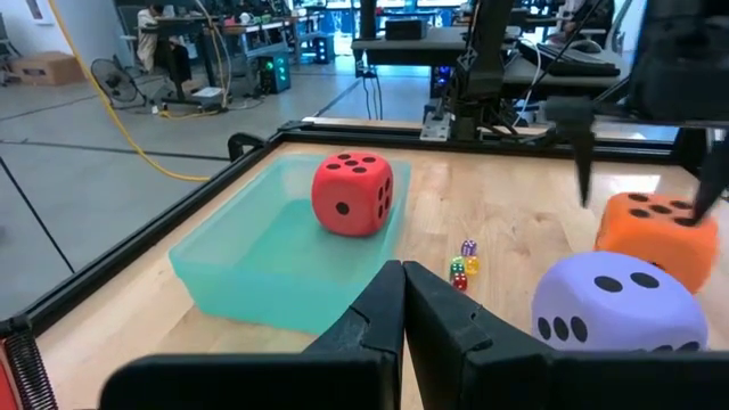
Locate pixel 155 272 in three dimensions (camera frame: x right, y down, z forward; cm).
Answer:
(-22.8, 6.9, 39.5)

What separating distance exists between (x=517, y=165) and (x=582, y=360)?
625 mm

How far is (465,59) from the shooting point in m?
0.607

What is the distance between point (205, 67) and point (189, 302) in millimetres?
4267

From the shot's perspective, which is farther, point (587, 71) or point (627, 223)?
point (587, 71)

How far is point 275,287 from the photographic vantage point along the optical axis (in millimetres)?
297

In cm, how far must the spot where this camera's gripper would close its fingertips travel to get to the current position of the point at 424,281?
2.1

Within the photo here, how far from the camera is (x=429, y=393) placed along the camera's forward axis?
7.8 cm

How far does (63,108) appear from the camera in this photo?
4.142 metres

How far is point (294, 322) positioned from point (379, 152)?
0.421 metres

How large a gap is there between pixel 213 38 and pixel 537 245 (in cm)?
405.4

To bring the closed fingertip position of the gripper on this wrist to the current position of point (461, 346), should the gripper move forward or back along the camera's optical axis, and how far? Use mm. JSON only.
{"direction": "back", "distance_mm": 50}

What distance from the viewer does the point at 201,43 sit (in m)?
3.781

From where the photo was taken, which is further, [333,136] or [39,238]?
[39,238]

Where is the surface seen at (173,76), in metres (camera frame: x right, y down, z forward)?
(-2.025, -1.377, 3.826)

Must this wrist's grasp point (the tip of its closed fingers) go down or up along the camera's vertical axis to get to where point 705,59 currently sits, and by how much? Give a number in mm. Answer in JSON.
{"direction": "up", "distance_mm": 117}

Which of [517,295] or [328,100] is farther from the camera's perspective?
[328,100]

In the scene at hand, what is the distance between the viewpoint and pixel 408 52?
1.028m

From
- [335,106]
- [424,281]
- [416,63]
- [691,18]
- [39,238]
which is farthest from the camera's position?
[335,106]

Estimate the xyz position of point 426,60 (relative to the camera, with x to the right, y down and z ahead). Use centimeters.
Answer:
(16.4, -41.1, 102.3)

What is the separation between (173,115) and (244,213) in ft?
12.961

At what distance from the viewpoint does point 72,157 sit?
2.843 m

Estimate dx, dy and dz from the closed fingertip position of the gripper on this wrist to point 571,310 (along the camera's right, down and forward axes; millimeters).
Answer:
(128, 50, 138)

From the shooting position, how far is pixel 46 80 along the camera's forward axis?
4.731 metres

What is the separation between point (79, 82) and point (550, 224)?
6.406 m

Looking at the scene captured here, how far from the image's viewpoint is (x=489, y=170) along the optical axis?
0.595 m

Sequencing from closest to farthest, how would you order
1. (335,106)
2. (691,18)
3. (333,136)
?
(691,18) < (333,136) < (335,106)
